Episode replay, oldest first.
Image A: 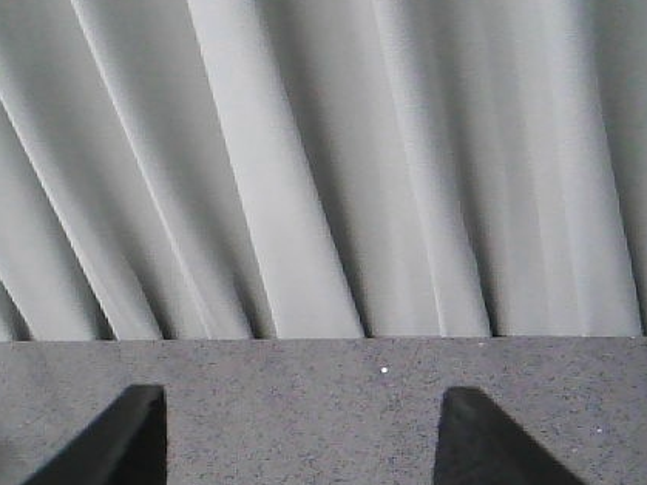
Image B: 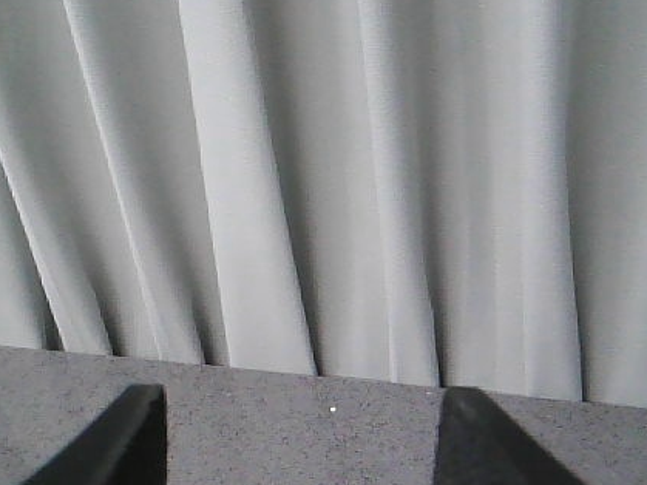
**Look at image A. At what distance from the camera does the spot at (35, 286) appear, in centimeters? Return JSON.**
{"value_cm": 88.1}

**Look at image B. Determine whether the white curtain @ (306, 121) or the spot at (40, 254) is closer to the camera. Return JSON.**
{"value": "white curtain @ (306, 121)"}

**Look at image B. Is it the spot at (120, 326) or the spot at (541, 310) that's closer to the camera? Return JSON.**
{"value": "spot at (541, 310)"}

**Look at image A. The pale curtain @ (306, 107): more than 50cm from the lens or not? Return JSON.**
{"value": true}

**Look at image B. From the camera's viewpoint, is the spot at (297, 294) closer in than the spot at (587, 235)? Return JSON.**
{"value": false}

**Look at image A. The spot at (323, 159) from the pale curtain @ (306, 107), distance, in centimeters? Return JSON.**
{"value_cm": 5.2}

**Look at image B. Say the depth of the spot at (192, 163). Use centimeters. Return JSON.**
{"value_cm": 72.7}

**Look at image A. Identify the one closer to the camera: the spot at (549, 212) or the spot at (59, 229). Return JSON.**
{"value": "spot at (549, 212)"}

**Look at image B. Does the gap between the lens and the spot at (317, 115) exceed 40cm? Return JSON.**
{"value": true}

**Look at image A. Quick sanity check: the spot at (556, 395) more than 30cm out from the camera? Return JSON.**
{"value": true}

